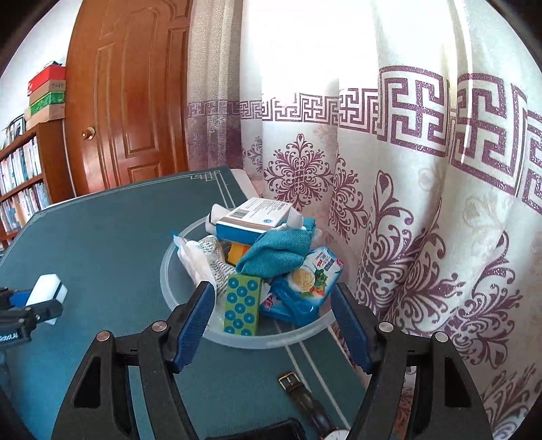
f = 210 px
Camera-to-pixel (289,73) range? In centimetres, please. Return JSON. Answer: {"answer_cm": 26.3}
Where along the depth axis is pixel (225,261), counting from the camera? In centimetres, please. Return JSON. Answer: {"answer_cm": 22.4}
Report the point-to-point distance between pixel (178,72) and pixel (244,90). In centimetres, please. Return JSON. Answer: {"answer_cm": 64.5}
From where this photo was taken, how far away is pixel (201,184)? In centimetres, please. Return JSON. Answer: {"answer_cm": 49.4}
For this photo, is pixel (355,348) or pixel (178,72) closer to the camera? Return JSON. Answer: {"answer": "pixel (355,348)"}
